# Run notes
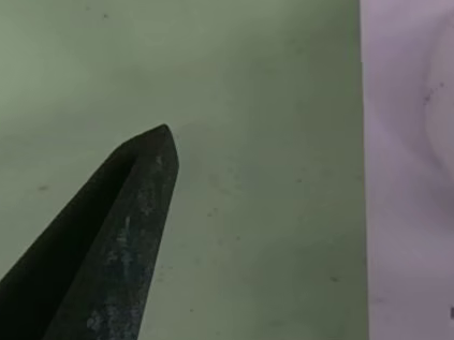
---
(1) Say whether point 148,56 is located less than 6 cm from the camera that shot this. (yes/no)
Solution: No.
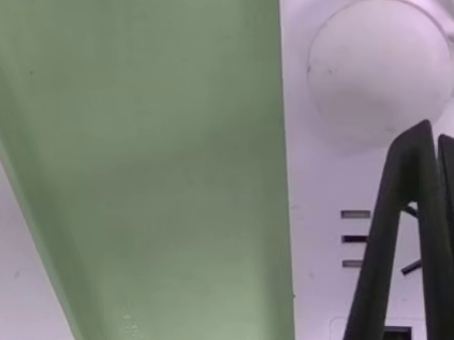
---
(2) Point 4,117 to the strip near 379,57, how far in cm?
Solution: 12.1 cm.
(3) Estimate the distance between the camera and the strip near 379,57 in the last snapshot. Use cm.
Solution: 14.7 cm.
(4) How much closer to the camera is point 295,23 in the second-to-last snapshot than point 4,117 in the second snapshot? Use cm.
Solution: 9.0 cm.
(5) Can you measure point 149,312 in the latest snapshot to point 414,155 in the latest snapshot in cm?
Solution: 12.5 cm.
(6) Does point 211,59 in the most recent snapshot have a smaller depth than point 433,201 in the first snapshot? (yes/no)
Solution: No.
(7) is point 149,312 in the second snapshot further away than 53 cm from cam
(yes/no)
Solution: No.
